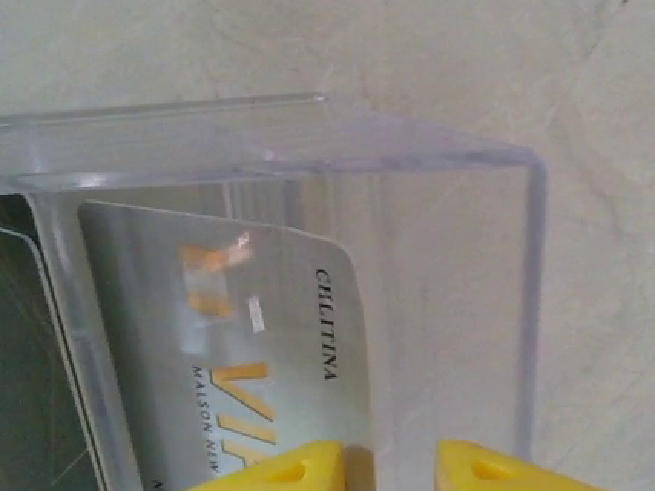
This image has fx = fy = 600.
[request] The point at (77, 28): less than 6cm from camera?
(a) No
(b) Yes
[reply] a
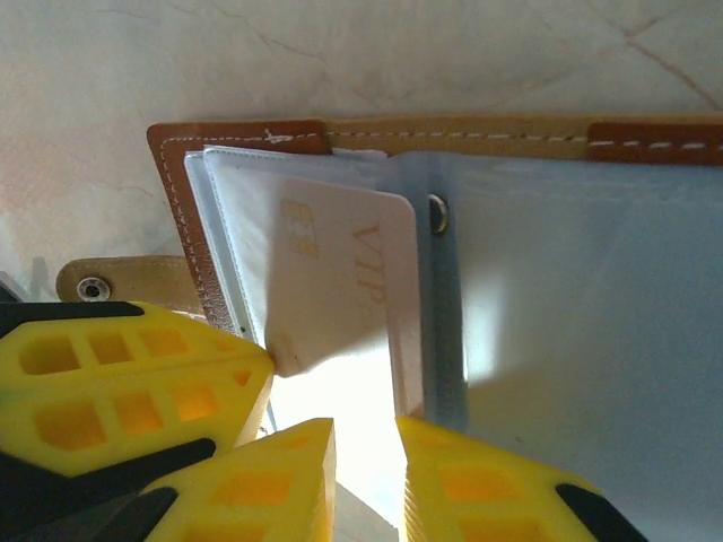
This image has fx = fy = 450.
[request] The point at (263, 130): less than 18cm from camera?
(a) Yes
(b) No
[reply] a
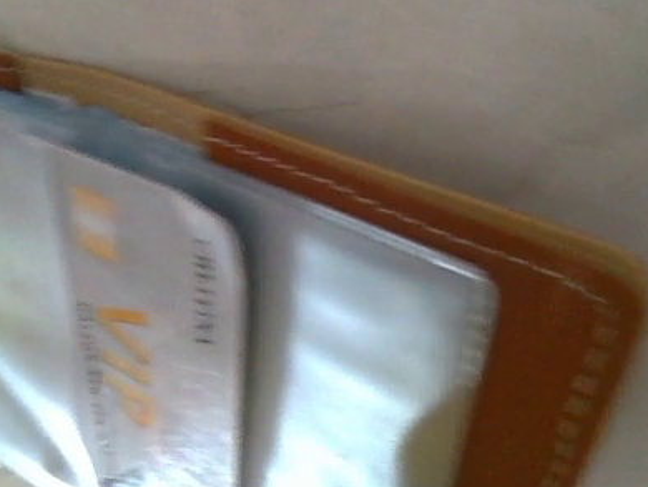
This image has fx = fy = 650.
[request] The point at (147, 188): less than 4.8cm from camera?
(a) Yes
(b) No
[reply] b
